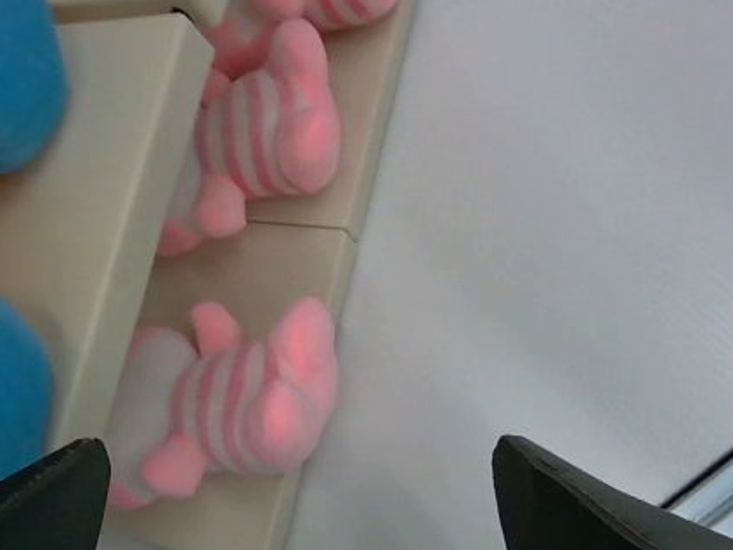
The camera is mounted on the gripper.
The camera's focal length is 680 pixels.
required lateral move for the pale pink striped toy at [217, 403]:
Left
the beige board at [236, 523] lateral displacement:
38 millimeters to the left
gripper advance to level with the beige board at [236, 523]:
117 millimeters
